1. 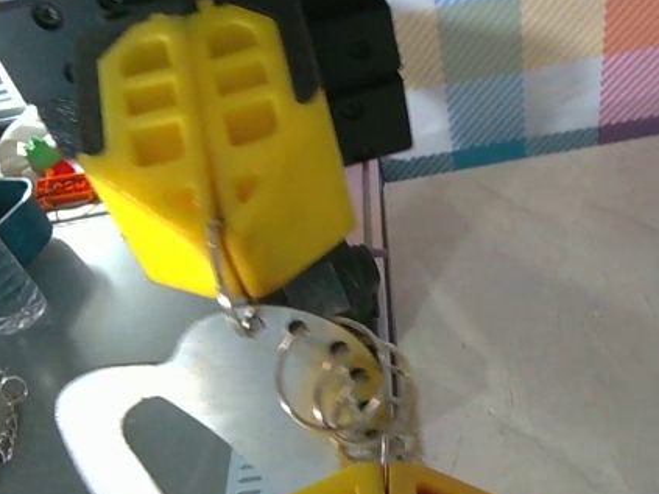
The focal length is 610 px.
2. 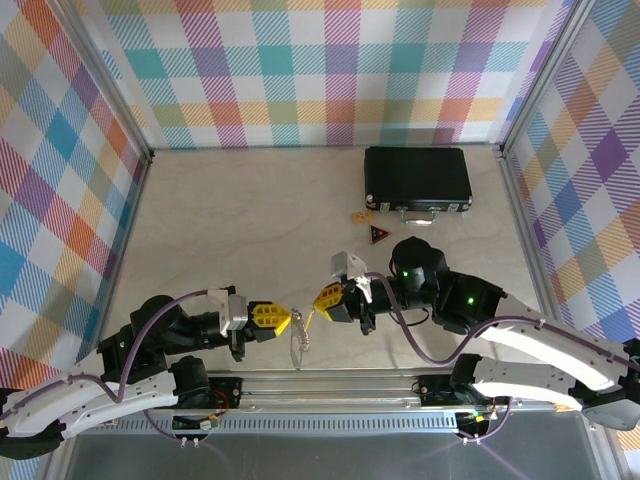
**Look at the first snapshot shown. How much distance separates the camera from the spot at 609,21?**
Approx. 62.6 cm.

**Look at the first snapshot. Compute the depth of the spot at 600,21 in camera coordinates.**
Approx. 62.7 cm.

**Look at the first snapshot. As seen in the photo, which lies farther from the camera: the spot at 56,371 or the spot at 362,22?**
The spot at 56,371.

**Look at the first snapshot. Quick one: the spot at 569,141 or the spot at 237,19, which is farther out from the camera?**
The spot at 569,141.

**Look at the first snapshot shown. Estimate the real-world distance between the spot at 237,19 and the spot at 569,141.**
Approx. 66.7 cm.

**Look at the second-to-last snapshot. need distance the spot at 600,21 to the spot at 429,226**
Approx. 28.2 cm.

